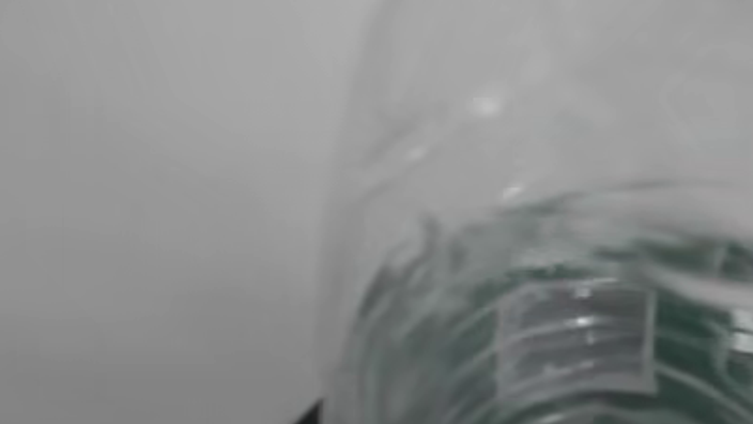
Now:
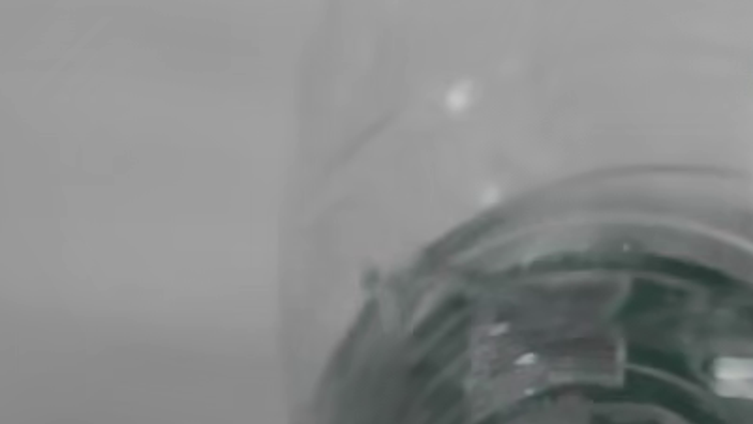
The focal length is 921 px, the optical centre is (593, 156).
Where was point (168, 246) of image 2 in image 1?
[81, 149]
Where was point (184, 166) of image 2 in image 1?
[103, 80]
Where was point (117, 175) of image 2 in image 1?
[31, 78]
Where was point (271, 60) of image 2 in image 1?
[199, 1]
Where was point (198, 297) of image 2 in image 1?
[109, 199]
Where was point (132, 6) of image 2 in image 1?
out of view
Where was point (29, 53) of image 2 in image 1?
out of view
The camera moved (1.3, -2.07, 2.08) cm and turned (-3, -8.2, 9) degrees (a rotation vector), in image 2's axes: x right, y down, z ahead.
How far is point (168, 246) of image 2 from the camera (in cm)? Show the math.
In image 1: (81, 149)
Lens distortion: small
With the camera's turn undone = (81, 149) rotated by (3, 8.2, -9) degrees = (243, 168)
Parallax in y = 168 − 246 = -78 px
Pixels from centre = 168 − 156 = 12 px
Depth = (focal length × move down − pixels from centre × move ahead) ÷ parallax = (921 × (-2.07) − 12 × 2.08) ÷ (-78) = (-1906.47 − 24.96) ÷ (-78) = -1931.43 ÷ (-78) = 24.8 cm
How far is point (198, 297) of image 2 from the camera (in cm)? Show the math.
In image 1: (109, 199)
Lens distortion: small
With the camera's turn undone = (109, 199) rotated by (3, 8.2, -9) degrees = (275, 210)
Parallax in y = 210 − 297 = -87 px
Pixels from centre = 210 − 156 = 54 px
Depth = (focal length × move down − pixels from centre × move ahead) ÷ parallax = (921 × (-2.07) − 54 × 2.08) ÷ (-87) = (-1906.47 − 112.32) ÷ (-87) = -2018.79 ÷ (-87) = 23.2 cm
